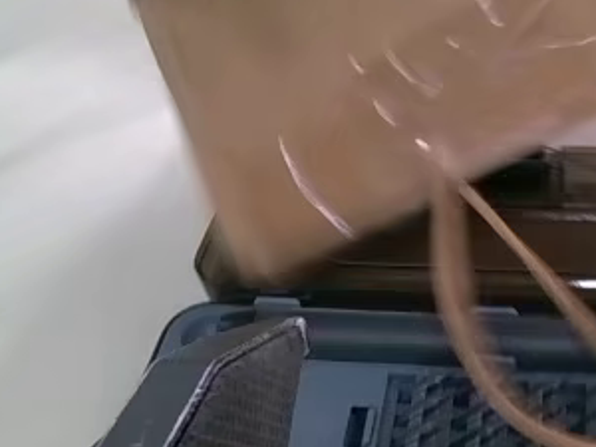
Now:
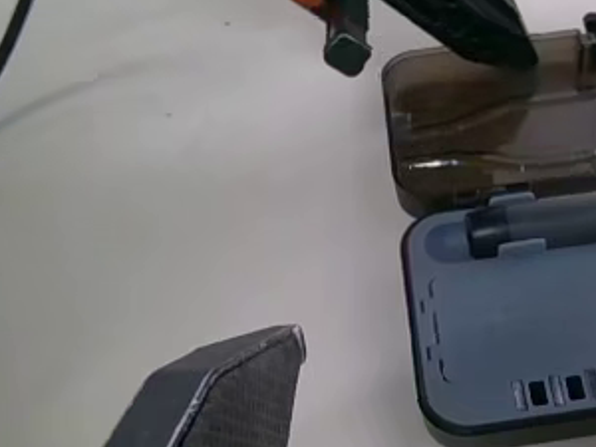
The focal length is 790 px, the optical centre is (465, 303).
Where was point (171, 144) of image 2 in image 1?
out of view
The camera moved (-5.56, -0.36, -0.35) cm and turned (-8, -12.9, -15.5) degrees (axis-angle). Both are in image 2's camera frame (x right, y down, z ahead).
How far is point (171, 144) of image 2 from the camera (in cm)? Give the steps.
In image 1: out of view, so can't triangulate
Estimated depth: about 31.1 cm
